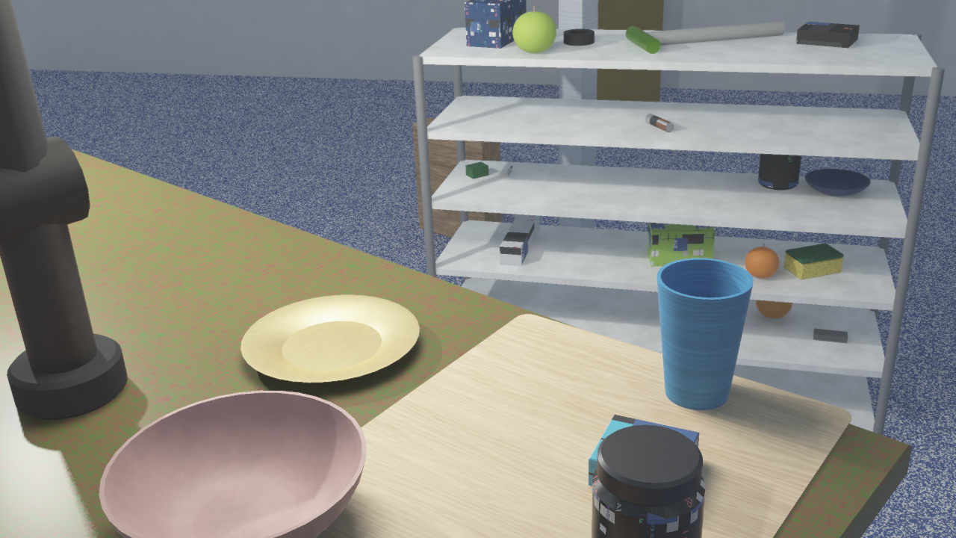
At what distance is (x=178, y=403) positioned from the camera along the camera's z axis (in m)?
0.825

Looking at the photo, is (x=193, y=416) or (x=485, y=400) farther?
(x=485, y=400)

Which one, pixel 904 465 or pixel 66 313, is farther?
pixel 66 313

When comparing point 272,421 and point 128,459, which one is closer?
point 128,459

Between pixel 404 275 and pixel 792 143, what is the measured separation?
89.8 centimetres

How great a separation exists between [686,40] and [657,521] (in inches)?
53.89

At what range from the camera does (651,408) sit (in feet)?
2.587

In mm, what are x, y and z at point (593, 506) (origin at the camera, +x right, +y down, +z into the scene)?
(63, 130, 532)

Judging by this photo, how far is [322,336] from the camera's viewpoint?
2.990 ft

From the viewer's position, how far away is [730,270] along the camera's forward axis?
782 mm

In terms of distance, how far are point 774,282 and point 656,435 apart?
1343mm

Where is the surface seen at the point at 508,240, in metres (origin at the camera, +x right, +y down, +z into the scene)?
(0.060, -0.057, 1.919)

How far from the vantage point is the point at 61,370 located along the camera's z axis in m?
0.808

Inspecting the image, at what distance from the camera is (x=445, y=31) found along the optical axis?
13.938ft

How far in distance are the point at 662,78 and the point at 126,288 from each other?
132.90 inches

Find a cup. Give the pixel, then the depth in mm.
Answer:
(701, 328), 742 mm

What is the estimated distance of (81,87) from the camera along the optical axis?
4.495 m

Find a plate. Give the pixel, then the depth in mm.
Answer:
(330, 338), 907 mm

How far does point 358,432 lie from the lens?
68.5 centimetres
